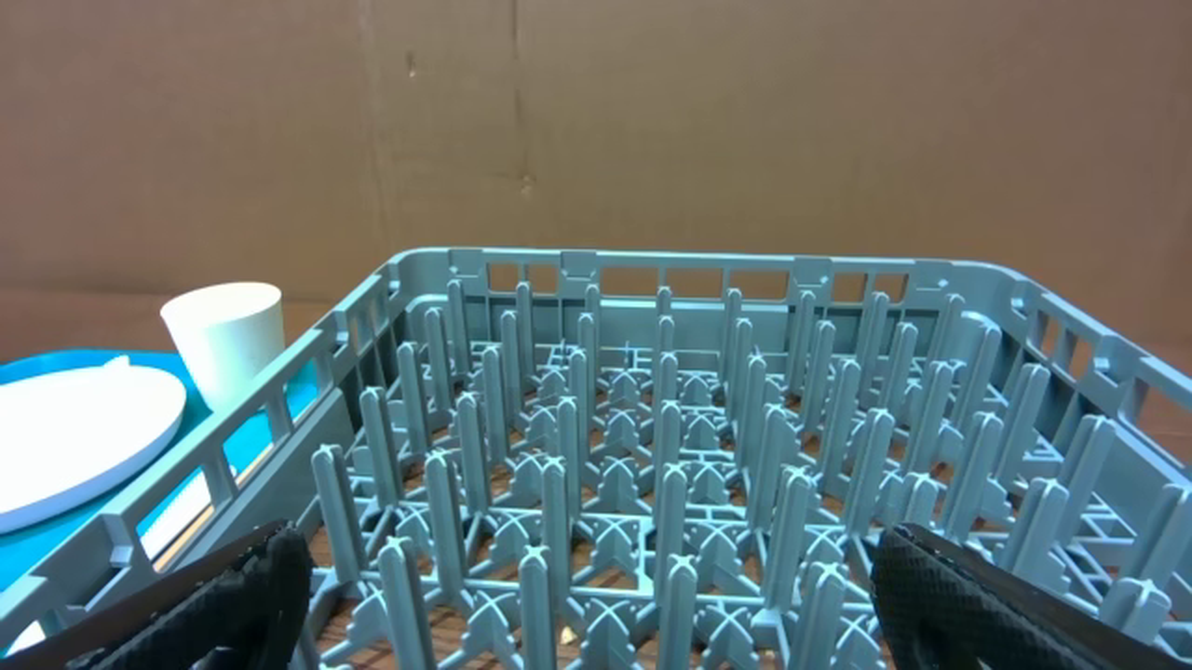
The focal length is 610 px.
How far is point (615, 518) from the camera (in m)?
0.34
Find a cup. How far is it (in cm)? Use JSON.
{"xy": [220, 319], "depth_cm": 41.3}
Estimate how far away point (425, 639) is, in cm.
23.7
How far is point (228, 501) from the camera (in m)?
0.28
